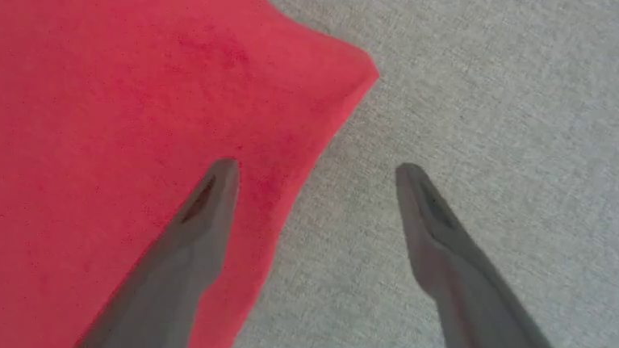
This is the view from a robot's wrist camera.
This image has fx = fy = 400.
Of pixel <79, 46> and pixel <610, 82>, the camera is closer to pixel <79, 46>.
The vector from pixel <200, 23> to pixel <487, 61> has a length of 0.110 m.
Going straight from pixel <597, 14> to pixel <79, 46> covers 0.204 m.
